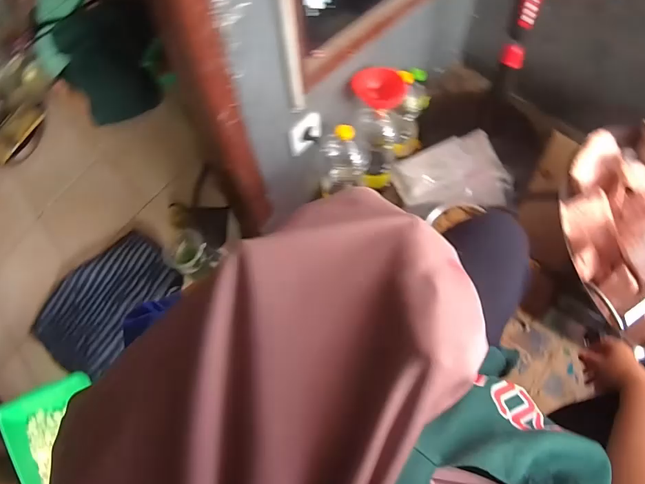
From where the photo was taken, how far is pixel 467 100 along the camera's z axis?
1.07 m

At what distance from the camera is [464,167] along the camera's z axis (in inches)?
43.68

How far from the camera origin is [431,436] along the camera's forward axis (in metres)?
0.22

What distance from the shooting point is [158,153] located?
1142 mm

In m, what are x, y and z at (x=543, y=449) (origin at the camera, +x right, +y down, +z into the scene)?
(0.145, 0.144, 0.235)

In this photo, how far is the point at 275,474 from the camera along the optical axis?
0.387ft

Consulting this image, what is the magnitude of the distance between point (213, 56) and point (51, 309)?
802mm

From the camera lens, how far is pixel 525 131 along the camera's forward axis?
1172mm

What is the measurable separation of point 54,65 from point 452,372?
1470mm

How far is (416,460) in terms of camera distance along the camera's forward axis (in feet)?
0.64

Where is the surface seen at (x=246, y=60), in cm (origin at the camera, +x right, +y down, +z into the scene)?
(-12.0, -27.4, 60.1)

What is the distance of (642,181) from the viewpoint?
71.9cm

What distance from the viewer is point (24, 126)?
114.6 cm

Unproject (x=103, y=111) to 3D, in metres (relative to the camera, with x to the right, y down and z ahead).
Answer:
(-0.692, -0.389, 1.160)
